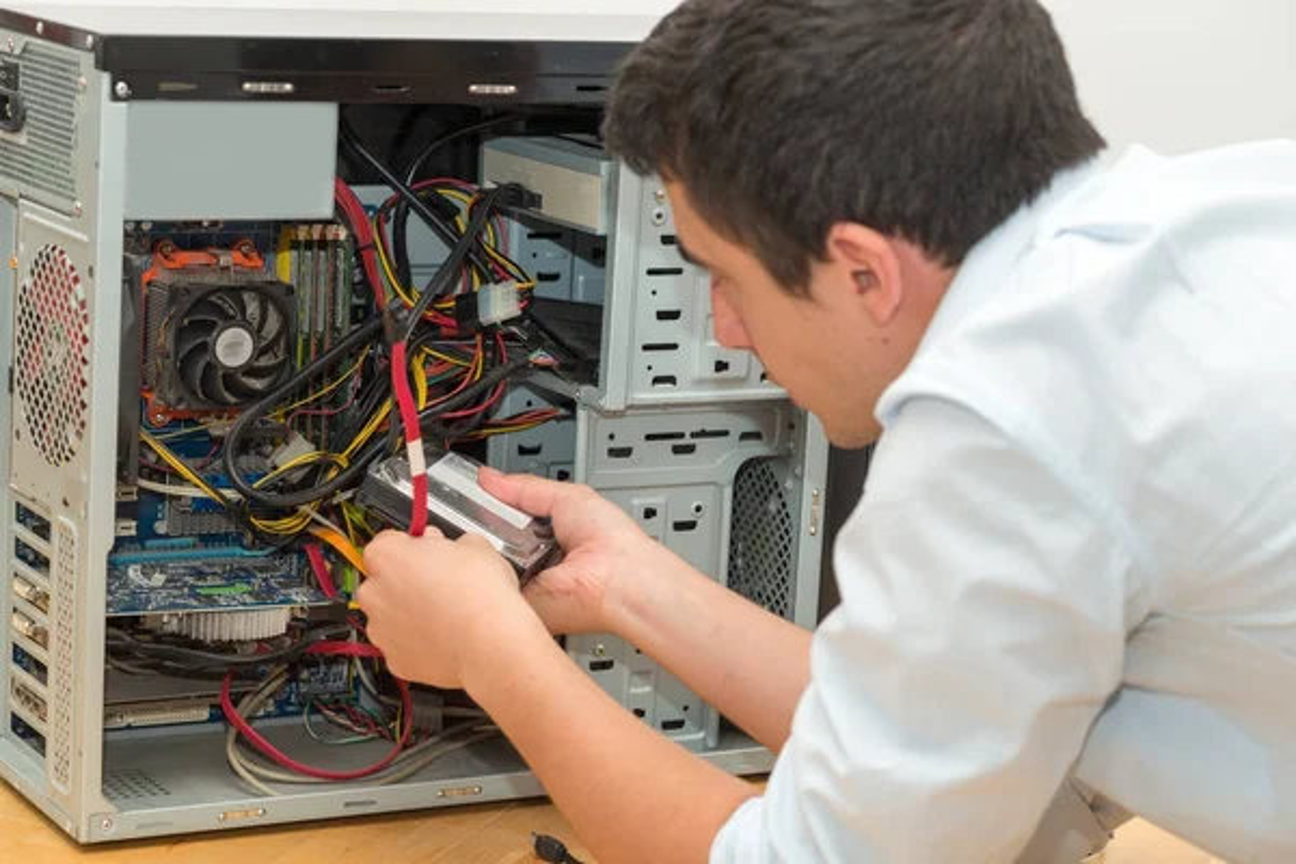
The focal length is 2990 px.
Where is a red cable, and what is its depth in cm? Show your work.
Location: (411, 437)
Opposite edges: (398, 342), (422, 534)
Span in the image = √((422 - 398)² + (534 - 342)²) = 193 px
Physical span ≈ 10.2 cm
Depth = focal length · physical span / span in the image = 2990 · 10.2 / 193 = 158.0 cm
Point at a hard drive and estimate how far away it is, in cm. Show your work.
Location: (459, 508)
Opposite edges: (370, 469), (558, 549)
Span in the image = √((558 - 370)² + (549 - 469)²) = 204 px
Physical span ≈ 11.4 cm
Depth = focal length · physical span / span in the image = 2990 · 11.4 / 204 = 167.1 cm
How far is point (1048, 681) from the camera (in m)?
1.26
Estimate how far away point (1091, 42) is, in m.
2.50
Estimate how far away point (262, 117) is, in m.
1.70
